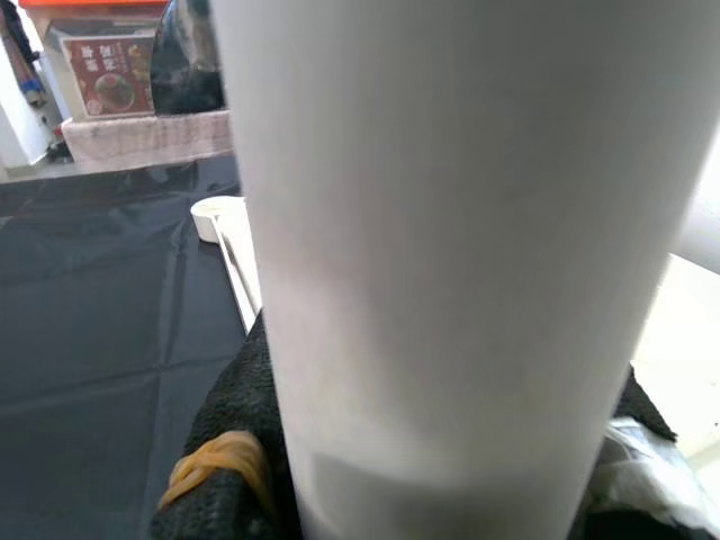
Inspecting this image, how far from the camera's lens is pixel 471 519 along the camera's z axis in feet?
0.222

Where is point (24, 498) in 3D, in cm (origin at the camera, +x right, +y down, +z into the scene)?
(-19.6, 13.6, 26.3)

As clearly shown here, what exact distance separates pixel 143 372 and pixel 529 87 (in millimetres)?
371

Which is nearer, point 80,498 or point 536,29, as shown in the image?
point 536,29

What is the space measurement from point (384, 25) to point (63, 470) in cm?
33.4

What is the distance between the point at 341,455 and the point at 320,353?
17mm

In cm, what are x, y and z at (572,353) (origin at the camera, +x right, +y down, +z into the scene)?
(2.4, 1.1, 5.4)

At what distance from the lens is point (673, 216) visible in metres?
0.051

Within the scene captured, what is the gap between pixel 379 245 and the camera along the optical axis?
0.164 ft

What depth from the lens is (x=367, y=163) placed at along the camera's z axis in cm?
4.8

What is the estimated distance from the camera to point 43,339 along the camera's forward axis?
39.2 cm

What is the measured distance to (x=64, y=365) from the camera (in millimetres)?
361

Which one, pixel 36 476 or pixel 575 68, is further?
pixel 36 476

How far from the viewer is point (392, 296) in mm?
52

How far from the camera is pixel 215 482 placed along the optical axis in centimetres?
6.3

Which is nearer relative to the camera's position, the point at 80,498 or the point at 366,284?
the point at 366,284

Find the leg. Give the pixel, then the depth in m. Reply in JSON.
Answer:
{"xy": [449, 246], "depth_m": 0.049}

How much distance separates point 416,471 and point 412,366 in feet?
0.060
